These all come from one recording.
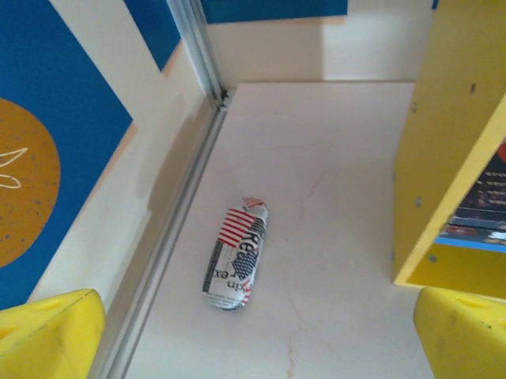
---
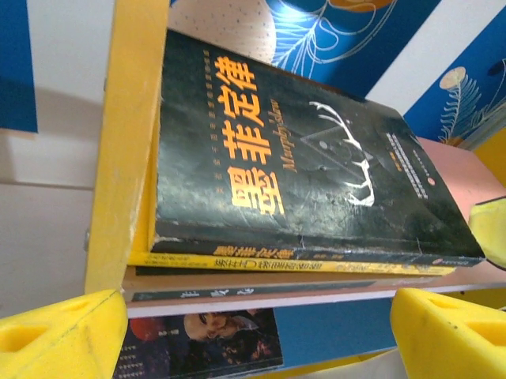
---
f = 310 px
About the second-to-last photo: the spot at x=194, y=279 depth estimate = 433 mm
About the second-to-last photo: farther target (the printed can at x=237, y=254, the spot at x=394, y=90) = the spot at x=394, y=90
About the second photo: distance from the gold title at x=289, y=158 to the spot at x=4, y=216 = 562 mm
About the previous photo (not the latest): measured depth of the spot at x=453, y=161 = 208 mm
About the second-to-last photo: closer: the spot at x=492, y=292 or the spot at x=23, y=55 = the spot at x=23, y=55
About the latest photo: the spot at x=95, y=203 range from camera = 84 mm
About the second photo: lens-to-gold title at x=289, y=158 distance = 174 mm
